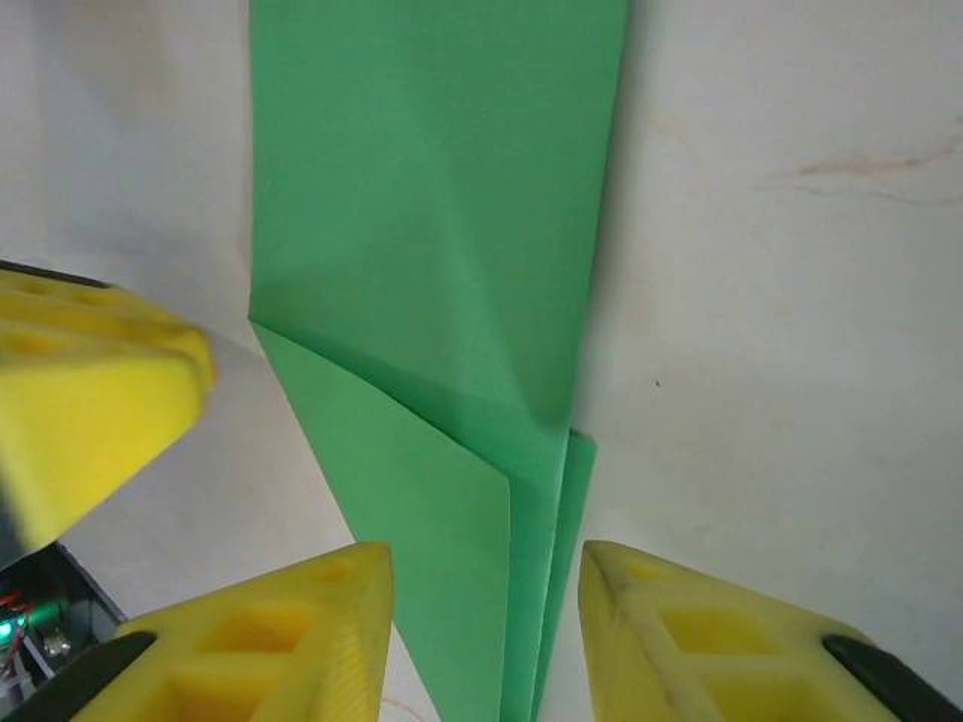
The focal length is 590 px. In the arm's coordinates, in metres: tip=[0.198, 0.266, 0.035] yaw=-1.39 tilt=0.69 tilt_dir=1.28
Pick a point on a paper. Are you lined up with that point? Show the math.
Paper: at (432, 134)
Spot straight below the gripper: (558, 521)
Offset right in the image ≈ -0.030 m
Offset up in the image ≈ 0.074 m
Image right, in the arm's axes = (cos(yaw), sin(yaw)) = (cos(-1.39), sin(-1.39)) = (0.180, -0.984)
Image up, in the arm's axes = (-sin(yaw), cos(yaw)) = (0.984, 0.180)
Move = offset right * image right + offset up * image up = -0.030 * (0.180, -0.984) + 0.074 * (0.984, 0.180) = (0.067, 0.043) m
New position = tip + move = (0.198, 0.266) + (0.067, 0.043) = (0.265, 0.309) m
Length of the move = sqrt(0.067^2 + 0.043^2) = 0.080 m
Lined up (within 0.02 m)? 0.080 >= 0.02, so no
